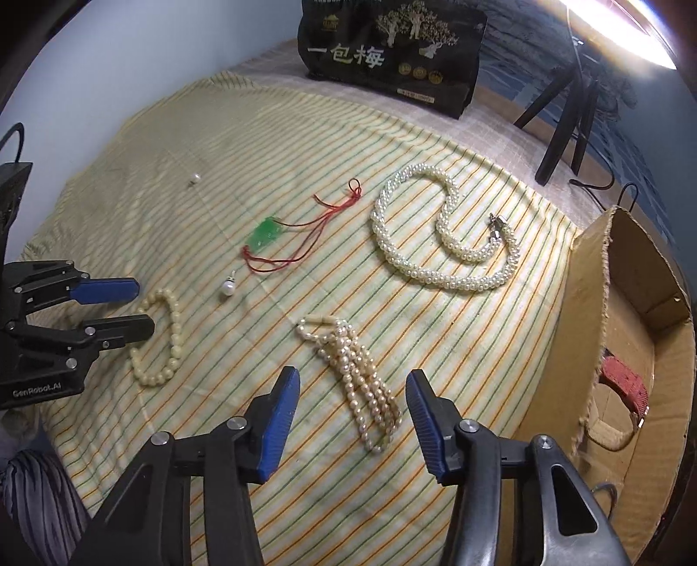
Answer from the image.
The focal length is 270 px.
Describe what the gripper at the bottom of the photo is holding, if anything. It isn't holding anything; its blue-tipped fingers are open.
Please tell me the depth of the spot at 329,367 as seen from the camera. I'd say 0.139 m.
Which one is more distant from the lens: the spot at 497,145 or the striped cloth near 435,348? The spot at 497,145, I'd say.
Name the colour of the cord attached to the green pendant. Red
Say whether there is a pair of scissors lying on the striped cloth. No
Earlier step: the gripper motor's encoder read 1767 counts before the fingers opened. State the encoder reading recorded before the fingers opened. The encoder read 1767 counts before the fingers opened.
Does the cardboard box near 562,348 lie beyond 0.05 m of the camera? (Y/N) Y
